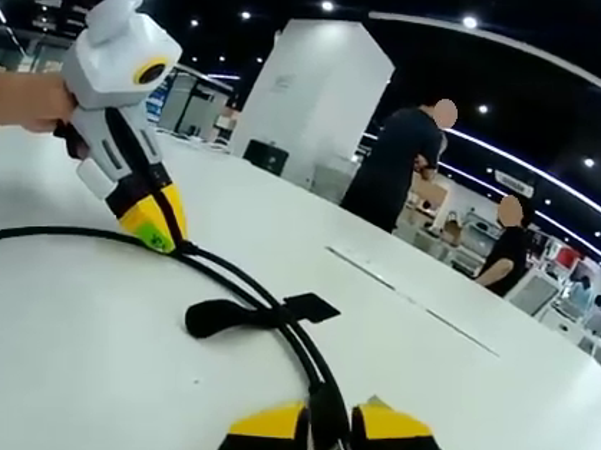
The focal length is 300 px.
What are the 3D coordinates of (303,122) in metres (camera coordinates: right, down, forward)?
(0.014, -0.946, 2.674)

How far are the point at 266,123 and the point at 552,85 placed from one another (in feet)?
9.768

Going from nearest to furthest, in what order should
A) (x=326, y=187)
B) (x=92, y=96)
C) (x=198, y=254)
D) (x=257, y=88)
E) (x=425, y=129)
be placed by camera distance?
1. (x=92, y=96)
2. (x=198, y=254)
3. (x=425, y=129)
4. (x=326, y=187)
5. (x=257, y=88)

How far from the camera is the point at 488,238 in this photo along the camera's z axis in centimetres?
218.1

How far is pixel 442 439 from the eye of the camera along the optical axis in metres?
0.127

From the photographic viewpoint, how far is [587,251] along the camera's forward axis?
4116 millimetres

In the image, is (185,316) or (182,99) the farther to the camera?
(182,99)

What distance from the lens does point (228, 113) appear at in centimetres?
356.0

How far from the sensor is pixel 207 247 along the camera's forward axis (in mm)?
272

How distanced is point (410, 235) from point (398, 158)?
2.968 feet

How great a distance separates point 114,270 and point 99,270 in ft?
0.035

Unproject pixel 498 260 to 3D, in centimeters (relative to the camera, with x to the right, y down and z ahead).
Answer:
(102.5, 16.0, 132.3)

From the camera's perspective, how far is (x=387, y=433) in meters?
0.071

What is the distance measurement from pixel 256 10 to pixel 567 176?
199.02 inches

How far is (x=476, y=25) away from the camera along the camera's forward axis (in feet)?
5.939

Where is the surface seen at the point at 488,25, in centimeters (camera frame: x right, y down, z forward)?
(147.4, -173.6, 173.3)

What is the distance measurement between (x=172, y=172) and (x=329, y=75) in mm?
2475

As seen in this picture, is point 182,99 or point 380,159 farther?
point 182,99

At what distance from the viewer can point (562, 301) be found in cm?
204.4

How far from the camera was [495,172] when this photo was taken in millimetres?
4761

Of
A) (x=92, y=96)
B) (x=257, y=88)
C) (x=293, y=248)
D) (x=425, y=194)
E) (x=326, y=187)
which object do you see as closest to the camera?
(x=92, y=96)

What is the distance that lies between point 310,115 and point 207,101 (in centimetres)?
351.5

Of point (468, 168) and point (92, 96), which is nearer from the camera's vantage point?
point (92, 96)
